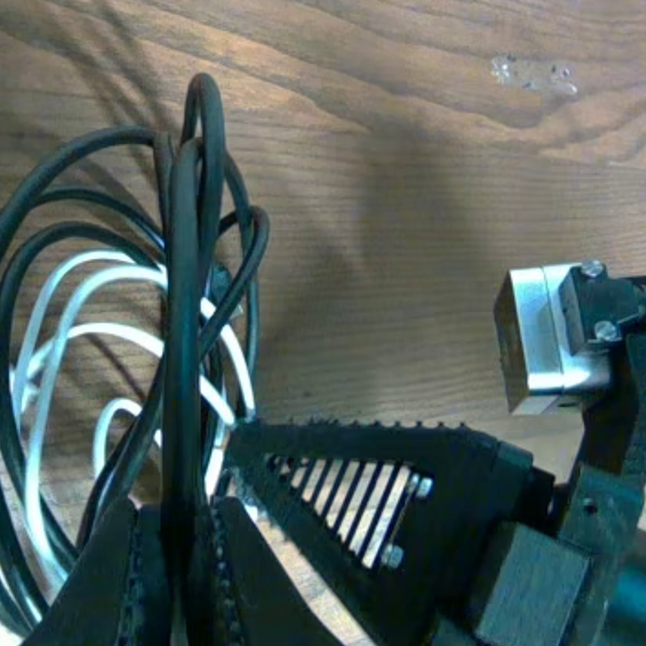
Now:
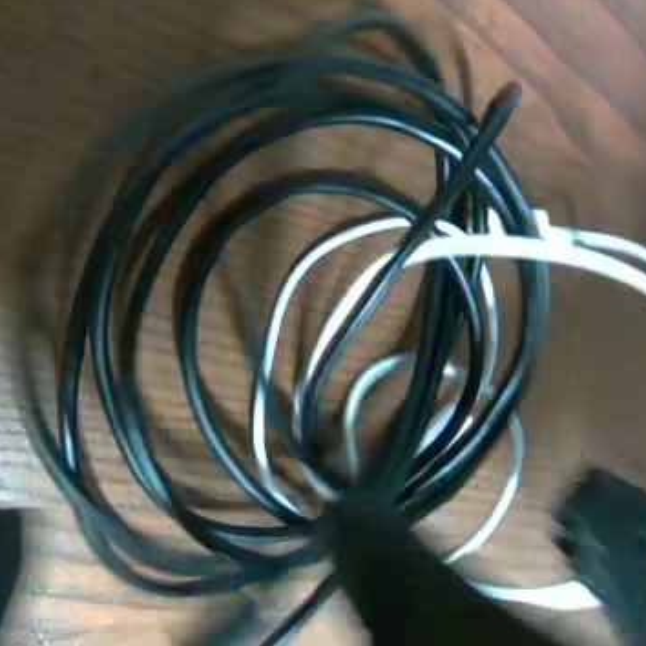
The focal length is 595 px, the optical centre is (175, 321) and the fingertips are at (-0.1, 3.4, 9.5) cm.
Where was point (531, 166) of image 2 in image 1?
[308, 148]
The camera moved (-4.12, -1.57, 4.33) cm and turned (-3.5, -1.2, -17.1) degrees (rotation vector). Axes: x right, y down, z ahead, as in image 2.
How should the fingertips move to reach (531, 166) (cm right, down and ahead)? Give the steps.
In image 1: (308, 148)
Lens distortion: small
Corrected for the turn = (308, 148) rotated by (3.5, 1.2, 17.1) degrees = (375, 157)
Shift in x = 375 - 531 = -156 px
Pixels from centre = 375 - 175 = 200 px
Depth = (focal length * move right - pixels from centre * move ahead) / shift = (595 * (-4.12) - 200 * 4.33) / (-156) = (-2451.4 - 866) / (-156) = -3317.4 / (-156) = 21.3 cm
Right of the camera: about 12.9 cm
Down from the camera: about -5.6 cm
Offset = (right, down, depth) - fingertips = (12.9, -5.6, 21.3) - (-0.1, 3.4, 9.5) = (13.0, -9.0, 11.8) cm
If I closed now, would that point be between the fingertips? no
